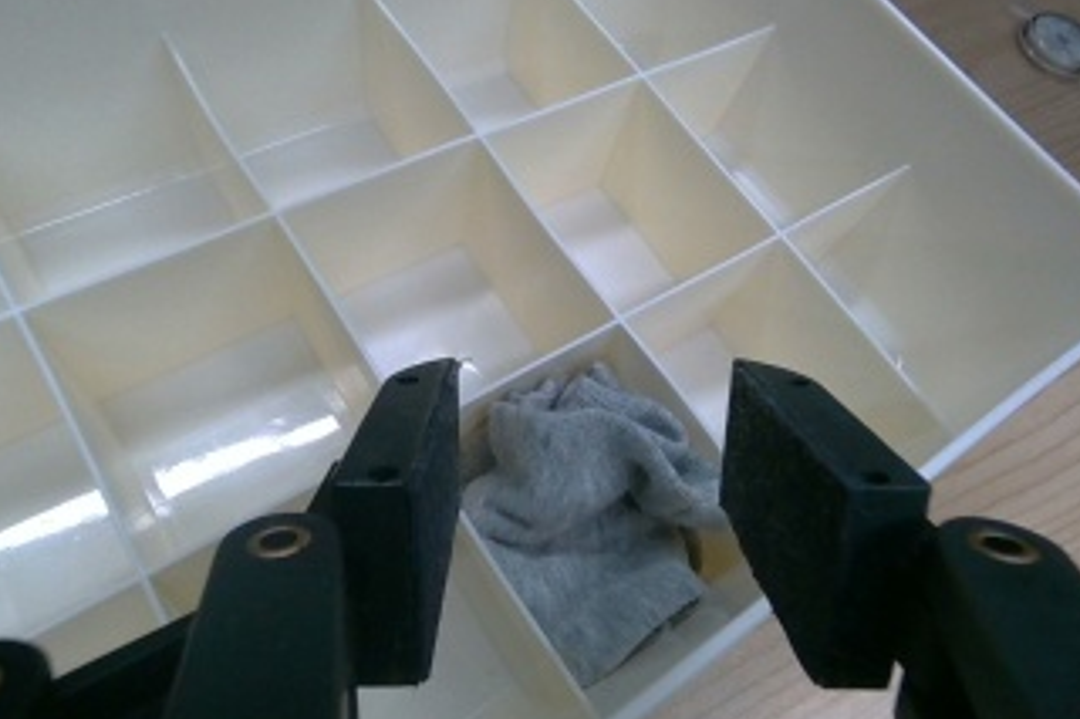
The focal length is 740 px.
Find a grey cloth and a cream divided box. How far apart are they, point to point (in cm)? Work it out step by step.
Grey cloth: pixel (588, 484), depth: about 15.9 cm
Cream divided box: pixel (197, 194), depth: about 22.4 cm
Gap in the image plane: about 13.9 cm
Depth gap = 22.4 - 15.9 = 6.5 cm
Straight-line distance = sqrt(gap in the image plane^2 + depth gap^2) = sqrt(13.9^2 + 6.5^2) = 15.3 cm
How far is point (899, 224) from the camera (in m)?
0.228
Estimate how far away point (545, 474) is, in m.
0.152
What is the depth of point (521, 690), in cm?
17.4
